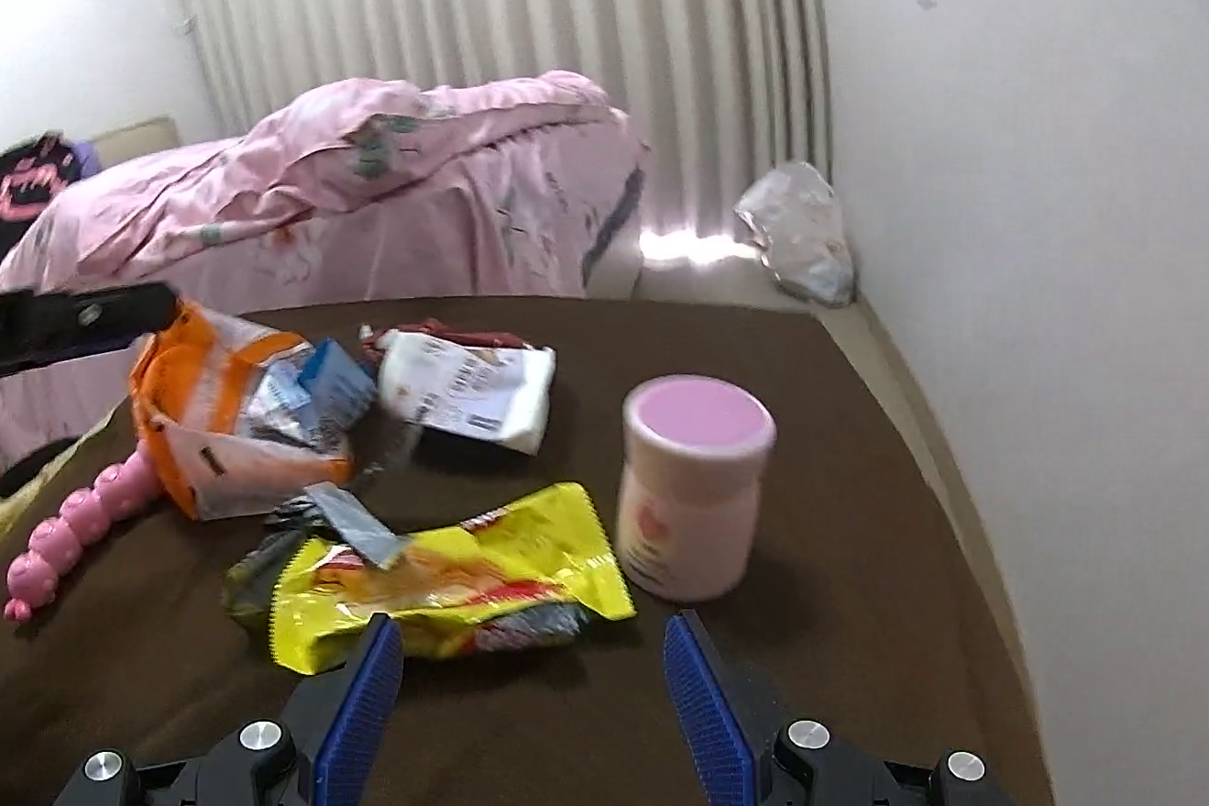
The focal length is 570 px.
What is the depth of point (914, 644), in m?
0.172
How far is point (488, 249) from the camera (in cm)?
53.1
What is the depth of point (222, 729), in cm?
16.3
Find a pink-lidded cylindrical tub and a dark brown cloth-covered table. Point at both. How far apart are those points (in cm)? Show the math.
Pink-lidded cylindrical tub: at (691, 491), depth ≈ 17.5 cm
Dark brown cloth-covered table: at (540, 761), depth ≈ 15.6 cm
Gap in the image plane ≈ 9.4 cm
Depth gap = 17.5 − 15.6 = 1.9 cm
Straight-line distance = √(gap in the image plane² + depth gap²) = √(9.4² + 1.9²) = 9.6 cm
